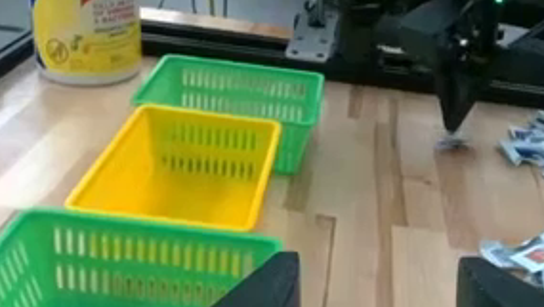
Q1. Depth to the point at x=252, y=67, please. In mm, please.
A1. 599 millimetres

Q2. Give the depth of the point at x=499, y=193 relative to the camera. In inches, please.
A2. 21 inches

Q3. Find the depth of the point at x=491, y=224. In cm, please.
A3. 49 centimetres

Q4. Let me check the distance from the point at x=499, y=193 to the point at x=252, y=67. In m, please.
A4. 0.26 metres

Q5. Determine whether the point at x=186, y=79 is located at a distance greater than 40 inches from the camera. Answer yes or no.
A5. no

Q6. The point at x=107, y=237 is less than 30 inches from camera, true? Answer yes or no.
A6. yes

